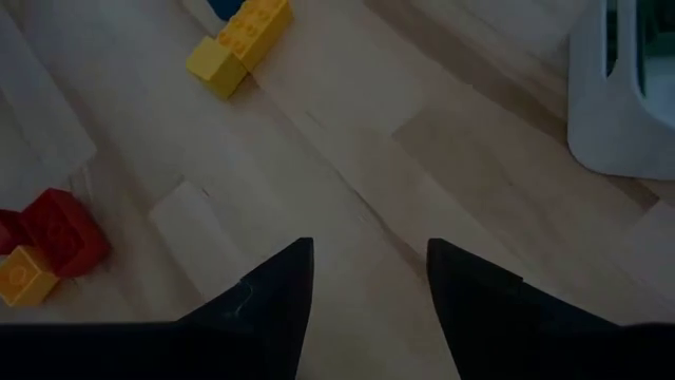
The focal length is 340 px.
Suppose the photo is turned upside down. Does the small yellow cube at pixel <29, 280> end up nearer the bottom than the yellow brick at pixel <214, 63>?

no

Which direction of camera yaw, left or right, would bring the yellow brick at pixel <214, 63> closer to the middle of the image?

left

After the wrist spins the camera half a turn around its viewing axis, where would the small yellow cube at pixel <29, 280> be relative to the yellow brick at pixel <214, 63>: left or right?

right

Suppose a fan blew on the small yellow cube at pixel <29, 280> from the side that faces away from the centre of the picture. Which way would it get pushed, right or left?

right

